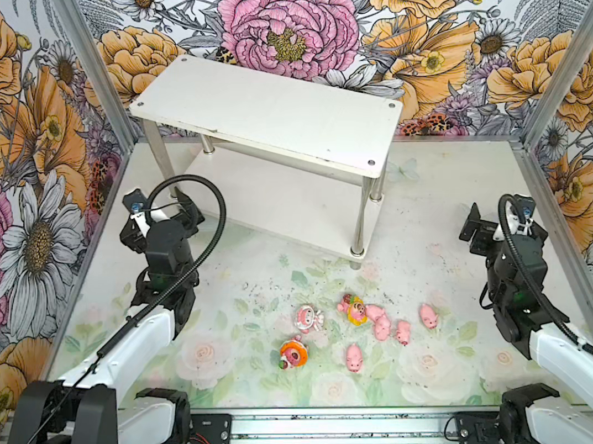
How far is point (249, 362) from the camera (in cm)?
83.5
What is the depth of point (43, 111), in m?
0.87
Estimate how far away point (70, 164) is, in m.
0.96
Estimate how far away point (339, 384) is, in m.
0.82
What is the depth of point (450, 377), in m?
0.83
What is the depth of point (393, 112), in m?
0.80
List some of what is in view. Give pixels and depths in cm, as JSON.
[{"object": "pink bear orange donut toy", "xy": [293, 353], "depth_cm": 80.8}, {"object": "white hooded pink doll toy", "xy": [307, 318], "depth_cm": 85.5}, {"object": "pink bear yellow flower toy", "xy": [355, 307], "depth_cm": 87.6}, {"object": "pink pig toy left pair", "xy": [381, 326], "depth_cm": 85.2}, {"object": "pink pig toy front", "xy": [354, 354], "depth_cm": 82.6}, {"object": "pink pig toy", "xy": [378, 313], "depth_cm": 88.4}]
